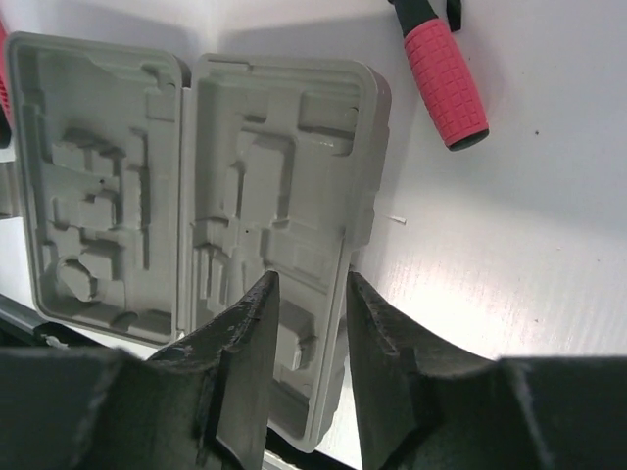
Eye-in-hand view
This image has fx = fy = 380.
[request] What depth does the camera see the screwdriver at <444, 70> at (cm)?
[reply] Around 16.3 cm.
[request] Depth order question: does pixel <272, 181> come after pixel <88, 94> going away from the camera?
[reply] No.
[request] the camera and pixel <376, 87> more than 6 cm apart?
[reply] Yes.
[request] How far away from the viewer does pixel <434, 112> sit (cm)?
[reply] Looks like 16.9 cm.
